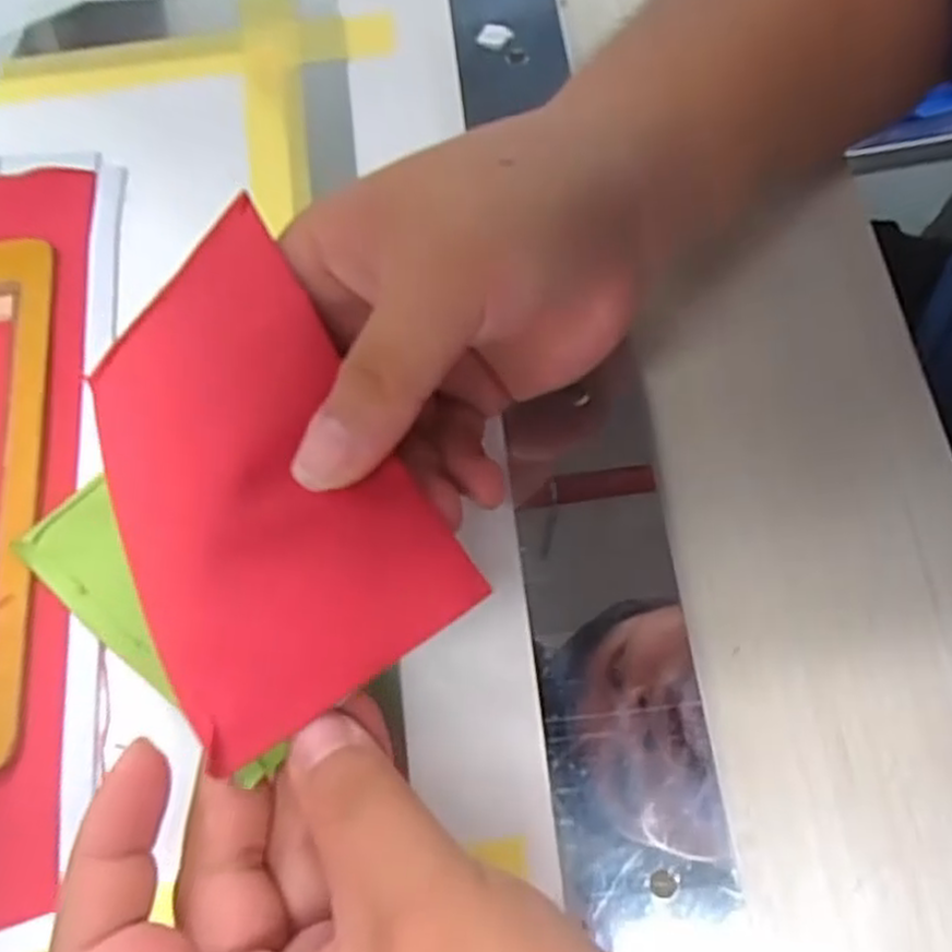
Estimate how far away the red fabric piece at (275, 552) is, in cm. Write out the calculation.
Edge pixels: (130, 323), (356, 690)
Actual span: about 11.5 cm
Span in pixels = sqrt((356 - 130)^2 + (690 - 323)^2) = 431 px
Focal length: about 810 px
Depth = focal length * actual span / span in pixels = 810 * 11.5 / 431 = 21.6 cm
